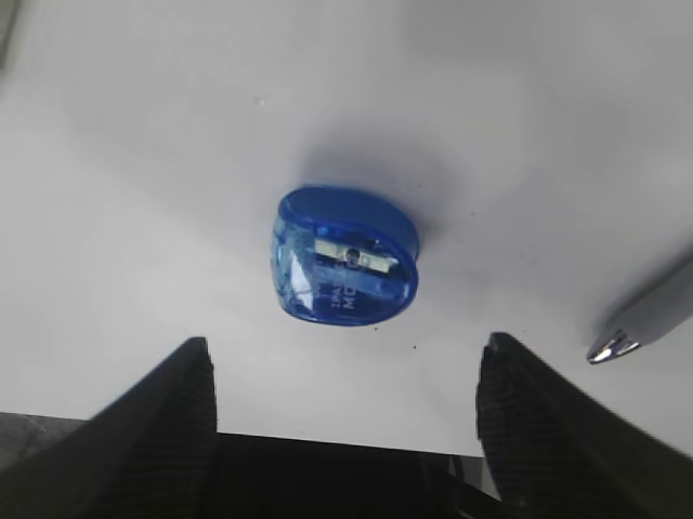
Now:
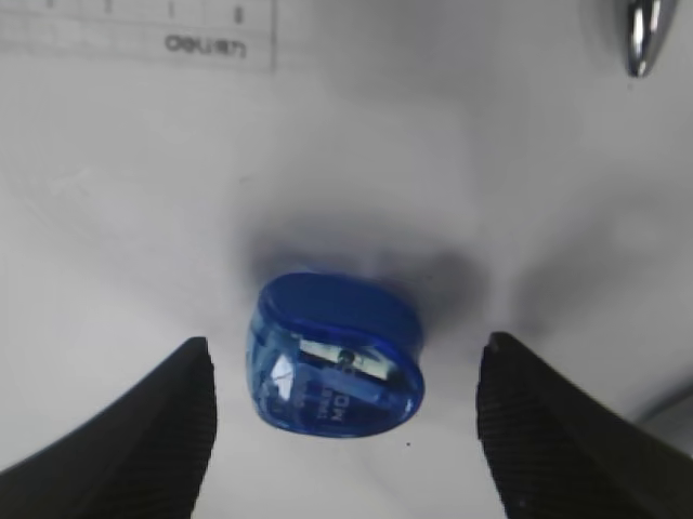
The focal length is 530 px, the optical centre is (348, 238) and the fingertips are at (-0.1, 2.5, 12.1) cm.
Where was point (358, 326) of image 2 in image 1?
[362, 223]
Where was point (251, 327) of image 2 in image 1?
[274, 232]
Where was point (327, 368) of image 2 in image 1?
[337, 265]
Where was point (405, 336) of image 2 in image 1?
[404, 237]
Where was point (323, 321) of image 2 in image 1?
[332, 219]
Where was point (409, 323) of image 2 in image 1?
[407, 228]
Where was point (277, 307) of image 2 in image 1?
[294, 209]
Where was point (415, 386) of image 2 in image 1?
[411, 275]
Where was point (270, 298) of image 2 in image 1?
[288, 203]
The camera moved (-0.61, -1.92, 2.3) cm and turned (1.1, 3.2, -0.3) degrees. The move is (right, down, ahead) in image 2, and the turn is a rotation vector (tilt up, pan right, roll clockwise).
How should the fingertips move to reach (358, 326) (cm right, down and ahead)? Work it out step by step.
Match in image 1: (362, 223)
Lens distortion: small
Corrected for the turn = (362, 223) rotated by (-1.1, -3.2, 0.3) degrees = (332, 233)
Parallax in y = 233 - 326 = -93 px
Pixels from centre = 233 - 238 = -5 px
Depth = (focal length * move down - pixels from centre * move ahead) / parallax = (530 * (-1.92) - (-5) * 2.3) / (-93) = (-1017.6 - (-11.5)) / (-93) = -1006.1 / (-93) = 10.8 cm
Right of the camera = (x - centre x) * depth / focal length = (358 - 348) * 10.8 / 530 = 0.2 cm
Down from the camera = (y - centre y) * depth / focal length = (326 - 238) * 10.8 / 530 = 1.8 cm
Offset = (right, down, depth) - fingertips = (0.2, 1.8, 10.8) - (-0.1, 2.5, 12.1) = (0.3, -0.7, -1.3) cm
Between the fingers? maybe
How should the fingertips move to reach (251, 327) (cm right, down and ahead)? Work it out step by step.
Match in image 1: (274, 232)
Lens distortion: small
Corrected for the turn = (274, 232) rotated by (-1.1, -3.2, 0.3) degrees = (244, 242)
Parallax in y = 242 - 327 = -85 px
Pixels from centre = 242 - 238 = 4 px
Depth = (focal length * move down - pixels from centre * move ahead) / parallax = (530 * (-1.92) - 4 * 2.3) / (-85) = (-1017.6 - 9.2) / (-85) = -1026.8 / (-85) = 12.1 cm
Right of the camera = (x - centre x) * depth / focal length = (251 - 348) * 12.1 / 530 = -2.2 cm
Down from the camera = (y - centre y) * depth / focal length = (327 - 238) * 12.1 / 530 = 2.0 cm
Offset = (right, down, depth) - fingertips = (-2.2, 2.0, 12.1) - (-0.1, 2.5, 12.1) = (-2.1, -0.5, 0.0) cm
Between the fingers? maybe
